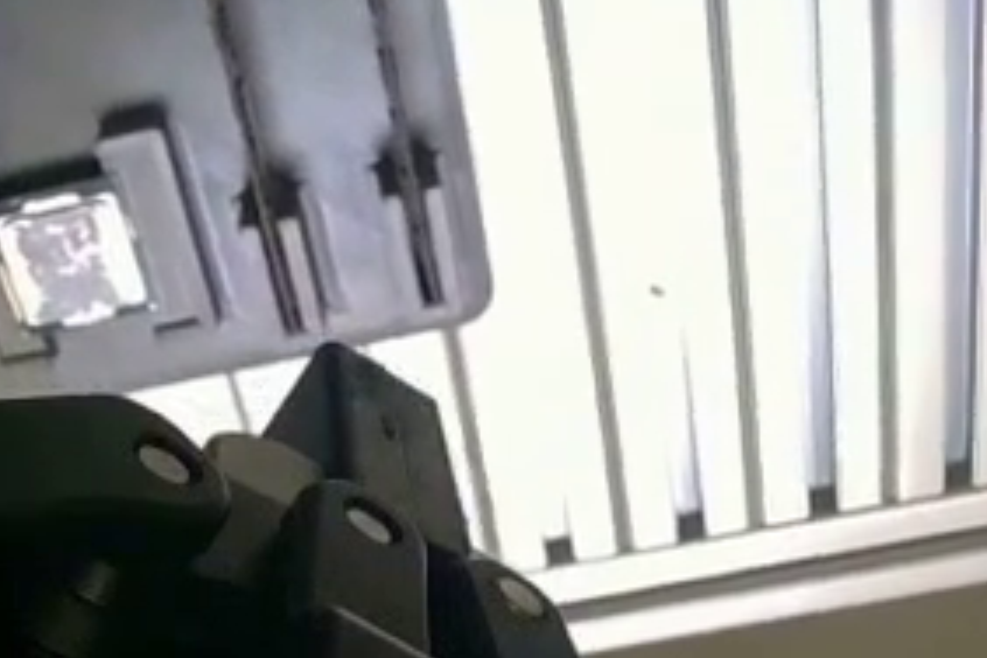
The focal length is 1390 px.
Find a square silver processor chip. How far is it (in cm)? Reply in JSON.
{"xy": [71, 260], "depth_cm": 35.2}
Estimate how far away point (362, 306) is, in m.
0.37
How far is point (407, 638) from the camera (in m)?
0.11
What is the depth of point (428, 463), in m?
0.14
